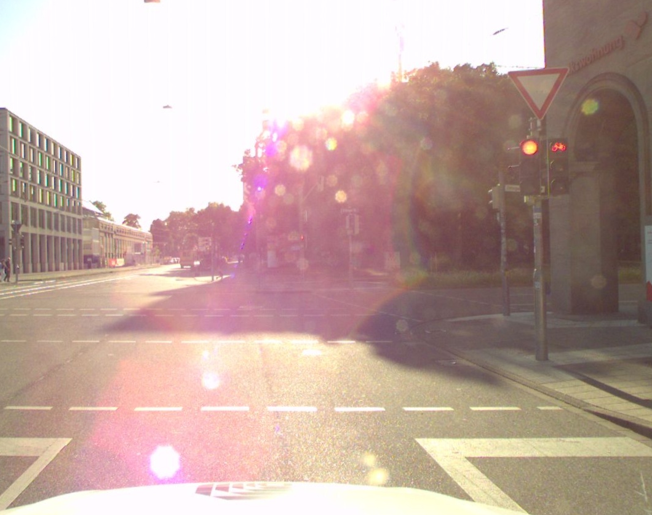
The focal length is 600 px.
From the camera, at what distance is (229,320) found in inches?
591

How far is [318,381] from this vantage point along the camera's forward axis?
7756 mm

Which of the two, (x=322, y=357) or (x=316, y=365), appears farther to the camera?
(x=322, y=357)

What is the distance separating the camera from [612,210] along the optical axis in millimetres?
14918

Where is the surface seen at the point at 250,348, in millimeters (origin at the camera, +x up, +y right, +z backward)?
(-1558, -1391, -10221)

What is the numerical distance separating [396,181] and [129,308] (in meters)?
28.0

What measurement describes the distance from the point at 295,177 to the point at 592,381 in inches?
1541

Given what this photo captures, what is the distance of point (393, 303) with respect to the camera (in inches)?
776

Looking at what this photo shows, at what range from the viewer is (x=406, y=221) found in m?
44.7

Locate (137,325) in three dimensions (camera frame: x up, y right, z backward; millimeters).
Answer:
(-1584, -4473, -13417)

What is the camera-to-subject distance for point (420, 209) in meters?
46.5

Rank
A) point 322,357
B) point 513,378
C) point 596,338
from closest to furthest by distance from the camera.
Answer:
point 513,378 < point 322,357 < point 596,338

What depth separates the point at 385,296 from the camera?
2240 centimetres

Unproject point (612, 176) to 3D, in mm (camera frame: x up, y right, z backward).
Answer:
(1824, 6364, -14869)

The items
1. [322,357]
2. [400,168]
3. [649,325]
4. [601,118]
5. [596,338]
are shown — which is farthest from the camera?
[400,168]

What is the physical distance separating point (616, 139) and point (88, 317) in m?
13.5

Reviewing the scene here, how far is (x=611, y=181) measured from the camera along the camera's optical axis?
14901 millimetres

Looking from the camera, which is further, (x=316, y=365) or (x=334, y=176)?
(x=334, y=176)

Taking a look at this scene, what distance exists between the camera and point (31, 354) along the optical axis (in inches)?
359

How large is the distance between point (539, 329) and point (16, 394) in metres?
9.45

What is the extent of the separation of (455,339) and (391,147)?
33255mm

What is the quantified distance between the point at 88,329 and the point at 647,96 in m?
12.1

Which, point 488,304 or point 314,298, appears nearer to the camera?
point 488,304
